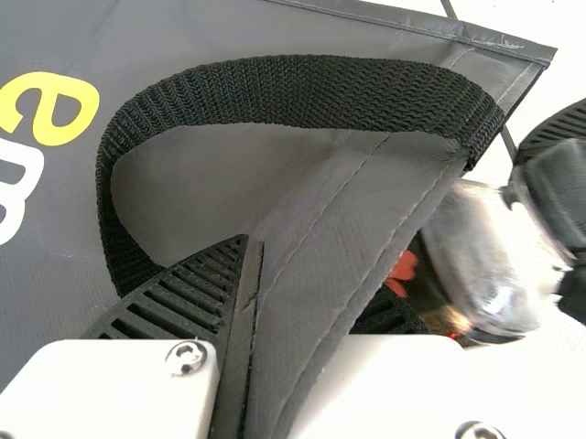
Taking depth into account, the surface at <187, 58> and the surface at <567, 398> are 53.9 centimeters apart.
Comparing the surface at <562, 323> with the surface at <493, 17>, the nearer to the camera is the surface at <562, 323>.
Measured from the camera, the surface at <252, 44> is 31.8 centimeters away.
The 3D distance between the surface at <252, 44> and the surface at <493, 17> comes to 42.4 centimeters.
